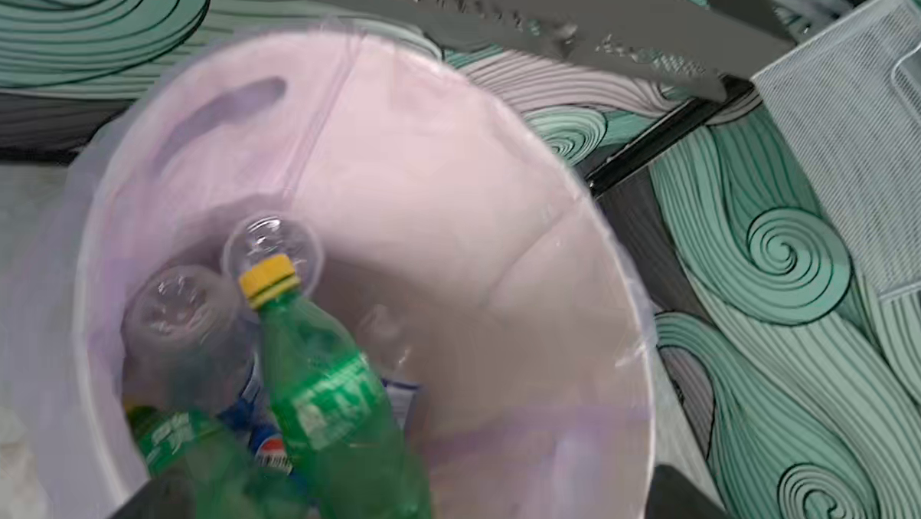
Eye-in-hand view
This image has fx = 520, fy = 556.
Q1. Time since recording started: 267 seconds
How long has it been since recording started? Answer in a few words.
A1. 267 seconds

Q2. How far back from the lens is the yellow-capped green bottle at 331,418 in inches?
A2. Approximately 11.1 in.

Q3. Is the gripper more to the left than the yellow-capped green bottle at 331,418 is? Reply YES or NO.
A3. NO.

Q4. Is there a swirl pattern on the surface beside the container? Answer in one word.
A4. Yes

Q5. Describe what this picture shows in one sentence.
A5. A pale, plastic-lined bin seen from above holds green bottles and clear plastic cups, next to a surface with a swirling green and grey pattern.

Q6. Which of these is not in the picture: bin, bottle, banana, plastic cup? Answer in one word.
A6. Banana

